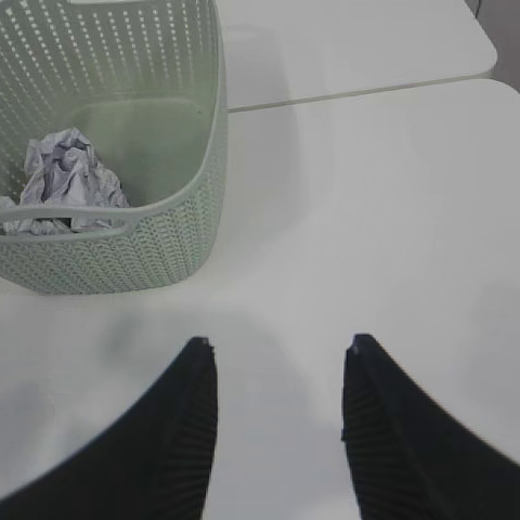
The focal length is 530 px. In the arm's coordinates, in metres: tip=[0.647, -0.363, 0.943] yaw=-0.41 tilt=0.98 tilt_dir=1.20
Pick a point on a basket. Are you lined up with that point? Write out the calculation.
Basket: pixel (151, 249)
Spot straight below the gripper: (287, 467)
Gap right in the image ~ -0.067 m
Gap up in the image ~ 0.097 m
Image right, in the arm's axes = (cos(yaw), sin(yaw)) = (cos(-0.41), sin(-0.41)) = (0.917, -0.399)
Image up, in the arm's axes = (-sin(yaw), cos(yaw)) = (0.399, 0.917)
Move = gap right * image right + gap up * image up = -0.067 * (0.917, -0.399) + 0.097 * (0.399, 0.917) = (-0.023, 0.116) m
Target = tip + move = (0.647, -0.363) + (-0.023, 0.116) = (0.624, -0.247) m
Length of the move = sqrt((-0.023)**2 + 0.116**2) = 0.118 m
Lined up (within 0.02 m)? 0.118 >= 0.02, so no
